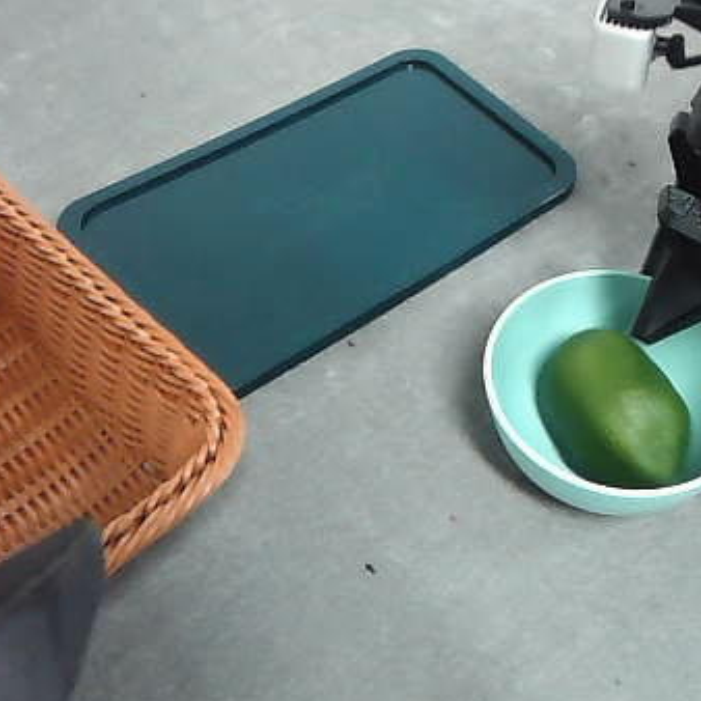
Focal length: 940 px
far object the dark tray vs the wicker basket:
dark tray
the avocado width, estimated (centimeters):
5.4
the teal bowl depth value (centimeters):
43.4
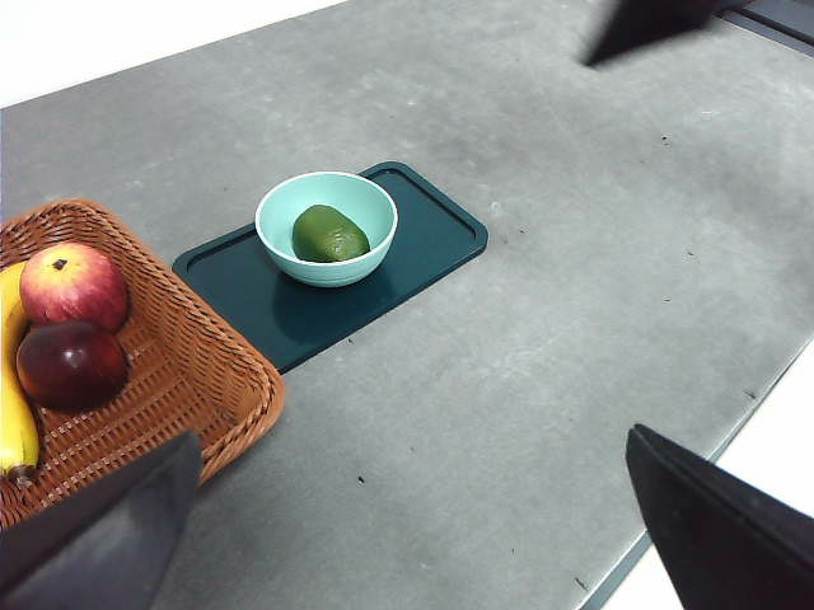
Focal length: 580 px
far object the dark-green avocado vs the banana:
dark-green avocado
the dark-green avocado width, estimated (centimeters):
6.3
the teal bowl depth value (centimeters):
51.9
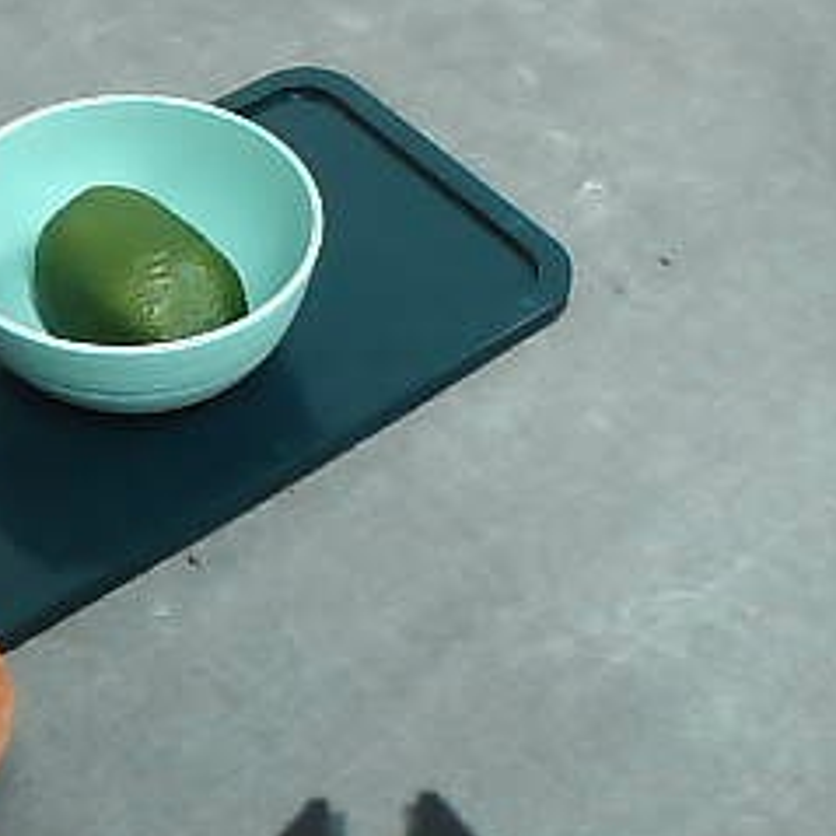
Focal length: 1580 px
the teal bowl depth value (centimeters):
50.9
